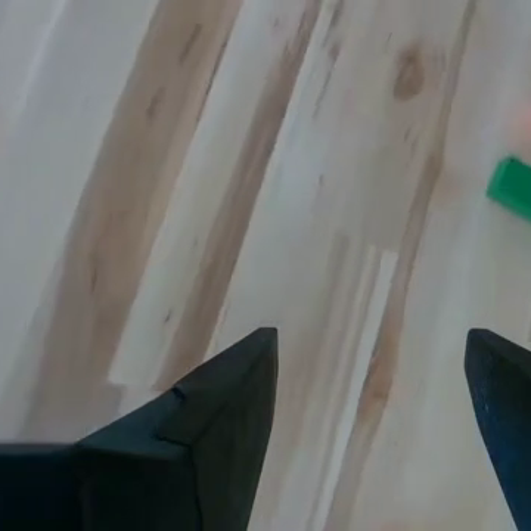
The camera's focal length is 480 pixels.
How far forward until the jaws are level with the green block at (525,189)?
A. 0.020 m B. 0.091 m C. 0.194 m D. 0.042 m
C

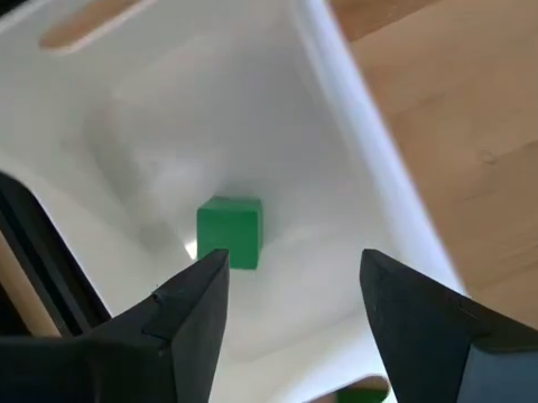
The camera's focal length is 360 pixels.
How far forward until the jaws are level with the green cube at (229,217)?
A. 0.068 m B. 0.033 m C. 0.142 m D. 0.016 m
A

